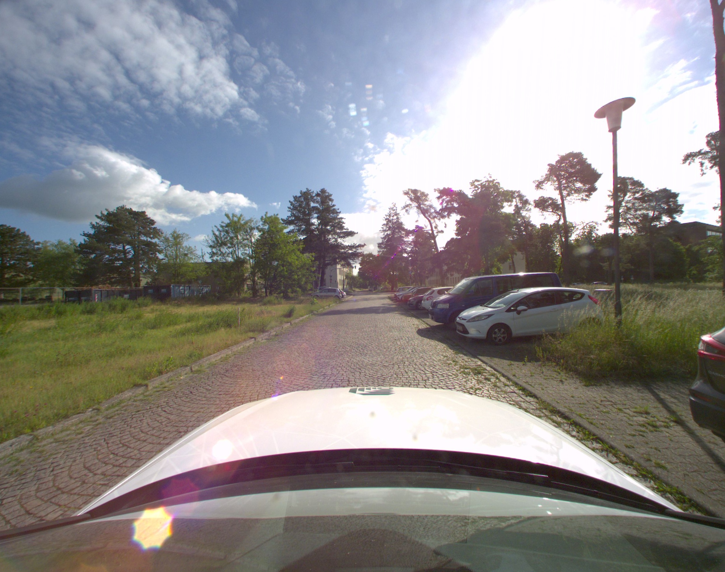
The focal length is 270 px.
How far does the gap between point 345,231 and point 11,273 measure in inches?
2759

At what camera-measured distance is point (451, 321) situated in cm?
970

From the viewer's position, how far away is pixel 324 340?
7.87 meters

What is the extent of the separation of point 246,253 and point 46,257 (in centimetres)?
6075

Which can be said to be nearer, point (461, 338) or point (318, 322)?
point (461, 338)

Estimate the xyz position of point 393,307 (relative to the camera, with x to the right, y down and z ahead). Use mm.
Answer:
(1993, 1703, 20420)

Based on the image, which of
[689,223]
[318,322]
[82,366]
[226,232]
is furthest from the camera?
[689,223]

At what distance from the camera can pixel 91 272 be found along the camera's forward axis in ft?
157

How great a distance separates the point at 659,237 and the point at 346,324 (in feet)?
194

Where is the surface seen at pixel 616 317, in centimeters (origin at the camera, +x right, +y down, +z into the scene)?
(473, 62, 515)

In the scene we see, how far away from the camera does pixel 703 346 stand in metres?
2.28

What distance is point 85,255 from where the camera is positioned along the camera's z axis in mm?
53027

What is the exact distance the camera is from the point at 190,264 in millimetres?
55948

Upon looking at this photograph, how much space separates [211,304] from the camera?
23841 mm

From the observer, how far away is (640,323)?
17.1 ft

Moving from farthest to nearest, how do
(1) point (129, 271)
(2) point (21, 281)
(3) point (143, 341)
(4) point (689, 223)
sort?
(2) point (21, 281) > (1) point (129, 271) > (4) point (689, 223) > (3) point (143, 341)

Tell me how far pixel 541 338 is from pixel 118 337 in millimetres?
11575

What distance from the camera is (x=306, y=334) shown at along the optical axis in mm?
9240

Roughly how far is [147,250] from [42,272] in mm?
23365

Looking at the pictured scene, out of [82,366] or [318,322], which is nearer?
[82,366]

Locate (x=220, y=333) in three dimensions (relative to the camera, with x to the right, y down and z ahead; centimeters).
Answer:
(-468, 154, 863)

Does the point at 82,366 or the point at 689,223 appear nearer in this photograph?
the point at 82,366

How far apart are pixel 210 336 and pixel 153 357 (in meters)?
2.18
